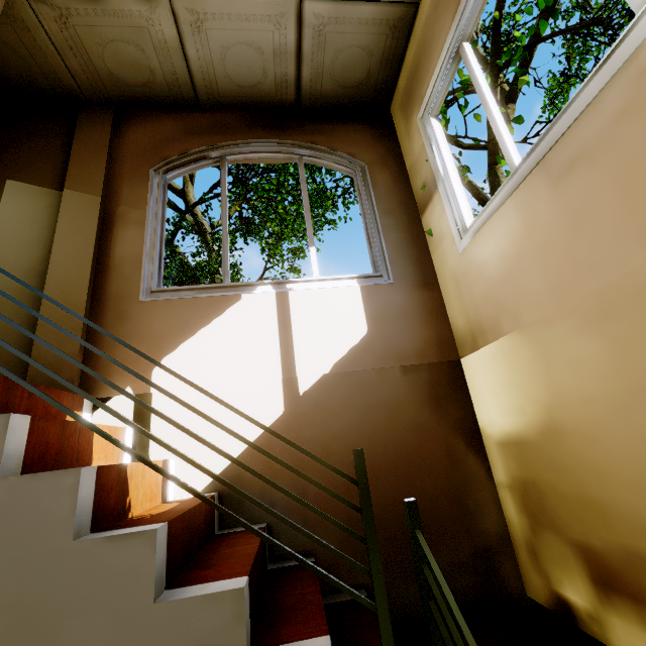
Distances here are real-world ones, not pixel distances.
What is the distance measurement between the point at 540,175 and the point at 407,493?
2014 mm

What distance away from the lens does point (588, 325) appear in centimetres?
144

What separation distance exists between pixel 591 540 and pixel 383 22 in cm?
387

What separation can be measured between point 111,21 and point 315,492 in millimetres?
3838

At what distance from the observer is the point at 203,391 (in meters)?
1.34

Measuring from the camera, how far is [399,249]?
9.30ft

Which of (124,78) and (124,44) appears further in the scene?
(124,78)

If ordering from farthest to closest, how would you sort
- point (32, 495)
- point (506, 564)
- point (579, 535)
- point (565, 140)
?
1. point (506, 564)
2. point (579, 535)
3. point (565, 140)
4. point (32, 495)

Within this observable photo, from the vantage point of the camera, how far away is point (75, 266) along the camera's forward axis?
245cm

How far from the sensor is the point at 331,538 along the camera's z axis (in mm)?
2010

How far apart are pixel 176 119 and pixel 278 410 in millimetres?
2965

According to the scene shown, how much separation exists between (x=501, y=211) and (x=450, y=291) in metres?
0.77

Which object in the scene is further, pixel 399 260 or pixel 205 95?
pixel 205 95

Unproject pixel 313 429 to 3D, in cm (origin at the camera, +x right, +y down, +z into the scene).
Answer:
(-7, 74, 223)

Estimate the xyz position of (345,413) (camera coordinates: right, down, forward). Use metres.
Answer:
(0.16, 0.64, 2.29)

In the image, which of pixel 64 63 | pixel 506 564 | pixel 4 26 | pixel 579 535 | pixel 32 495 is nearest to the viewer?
pixel 32 495

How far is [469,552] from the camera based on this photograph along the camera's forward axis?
6.72 ft

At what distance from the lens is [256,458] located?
2.13m

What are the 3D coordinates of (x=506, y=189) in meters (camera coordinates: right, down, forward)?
(1.05, -0.77, 1.86)

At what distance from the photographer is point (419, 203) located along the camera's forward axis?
2.98m

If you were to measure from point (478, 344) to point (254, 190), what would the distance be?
1215 centimetres

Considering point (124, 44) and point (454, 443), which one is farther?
point (124, 44)

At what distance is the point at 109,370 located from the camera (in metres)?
2.25
